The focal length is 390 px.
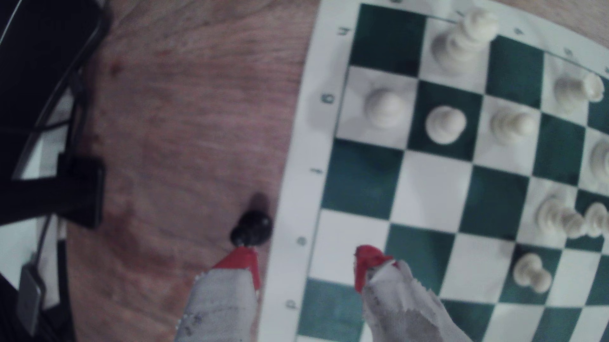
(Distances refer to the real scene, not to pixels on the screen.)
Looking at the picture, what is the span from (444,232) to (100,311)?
24.4 cm

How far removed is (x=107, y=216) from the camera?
0.224m

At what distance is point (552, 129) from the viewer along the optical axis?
0.185 m

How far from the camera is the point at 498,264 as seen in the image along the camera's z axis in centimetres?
19.5

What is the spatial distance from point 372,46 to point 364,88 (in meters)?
0.024

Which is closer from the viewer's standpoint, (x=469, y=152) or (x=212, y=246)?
(x=469, y=152)

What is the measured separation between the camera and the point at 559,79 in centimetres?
18.1

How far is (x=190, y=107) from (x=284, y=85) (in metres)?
0.056

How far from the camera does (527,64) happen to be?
0.183 metres

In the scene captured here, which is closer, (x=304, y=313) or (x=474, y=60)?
(x=474, y=60)

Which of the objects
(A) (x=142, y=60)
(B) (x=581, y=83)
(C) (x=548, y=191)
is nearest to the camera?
(B) (x=581, y=83)

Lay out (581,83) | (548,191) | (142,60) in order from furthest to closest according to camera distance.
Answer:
(142,60) > (548,191) > (581,83)

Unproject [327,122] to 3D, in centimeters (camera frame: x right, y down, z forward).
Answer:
(0.4, -2.9, 20.1)

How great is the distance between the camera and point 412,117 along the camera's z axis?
195mm

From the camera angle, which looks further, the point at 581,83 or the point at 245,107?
the point at 245,107

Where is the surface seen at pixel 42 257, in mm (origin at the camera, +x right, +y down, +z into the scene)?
(-255, 72, 260)

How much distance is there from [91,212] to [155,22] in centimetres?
13.1

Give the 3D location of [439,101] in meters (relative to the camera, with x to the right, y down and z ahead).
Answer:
(0.062, -0.040, 0.192)

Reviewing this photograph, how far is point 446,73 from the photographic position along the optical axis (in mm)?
191

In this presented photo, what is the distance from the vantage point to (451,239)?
0.197 meters

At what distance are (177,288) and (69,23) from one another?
20.3 centimetres

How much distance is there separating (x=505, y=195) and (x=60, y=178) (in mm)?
268

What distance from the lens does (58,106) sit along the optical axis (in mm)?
226
